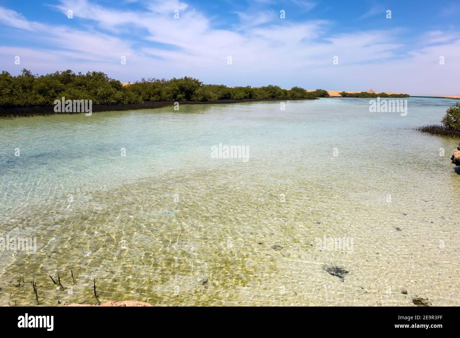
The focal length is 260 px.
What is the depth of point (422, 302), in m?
4.53
